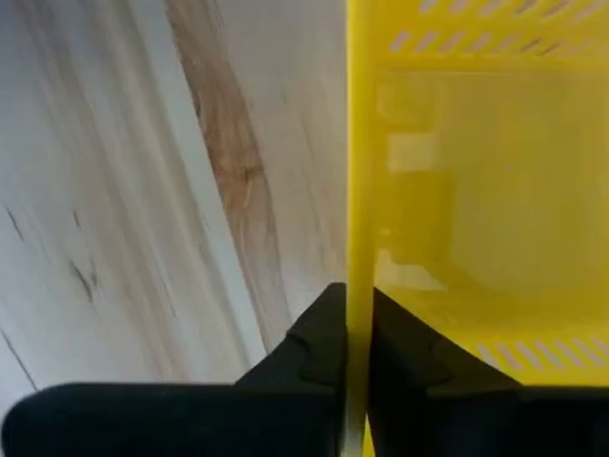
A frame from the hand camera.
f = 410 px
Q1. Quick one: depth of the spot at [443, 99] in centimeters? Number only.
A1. 12.8

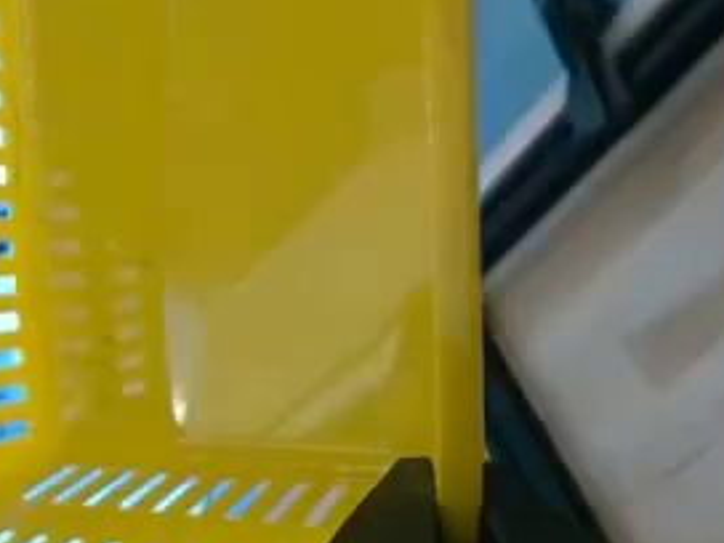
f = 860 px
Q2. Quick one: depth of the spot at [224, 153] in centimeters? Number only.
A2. 18.4

